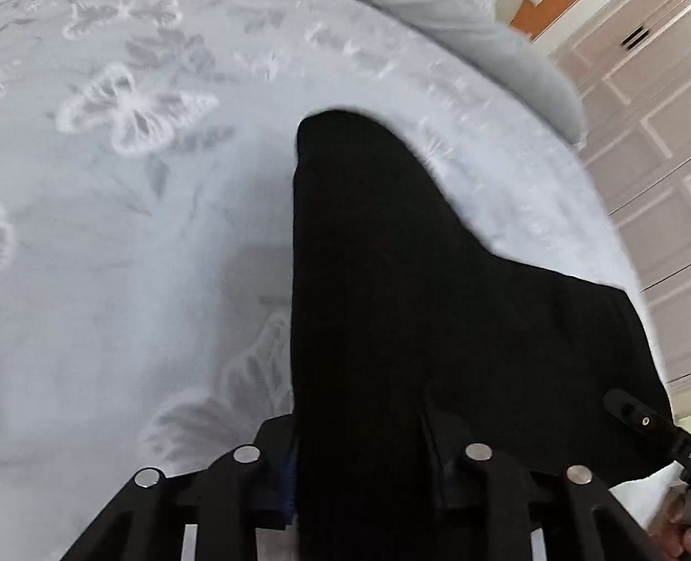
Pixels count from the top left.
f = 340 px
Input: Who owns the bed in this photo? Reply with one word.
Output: Unknown
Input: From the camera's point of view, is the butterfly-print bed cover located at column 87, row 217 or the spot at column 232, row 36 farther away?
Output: spot at column 232, row 36
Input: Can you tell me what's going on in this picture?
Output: A gripper is holding or hovering over a piece of black fabric on a bed with a pale, butterfly-patterned cover, with panelled doors or drawers in the background.
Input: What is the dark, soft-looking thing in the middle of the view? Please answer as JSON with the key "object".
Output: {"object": "piece of black fabric"}
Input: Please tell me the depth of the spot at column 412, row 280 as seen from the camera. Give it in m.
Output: 0.156
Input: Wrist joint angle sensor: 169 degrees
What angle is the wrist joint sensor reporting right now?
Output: 169 degrees
